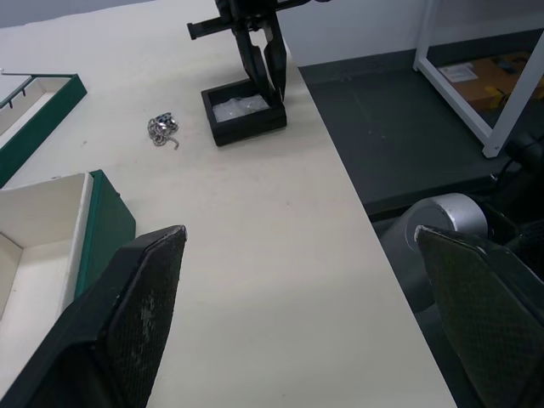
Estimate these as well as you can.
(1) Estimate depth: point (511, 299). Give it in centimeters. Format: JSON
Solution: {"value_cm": 6.3}
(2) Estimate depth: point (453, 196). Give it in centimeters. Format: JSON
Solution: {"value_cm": 38.5}
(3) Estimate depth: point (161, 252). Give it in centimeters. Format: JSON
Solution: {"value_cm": 8.2}
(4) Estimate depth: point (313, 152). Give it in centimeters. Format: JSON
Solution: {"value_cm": 29.0}
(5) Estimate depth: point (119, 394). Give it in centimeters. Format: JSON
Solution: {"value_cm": 6.0}
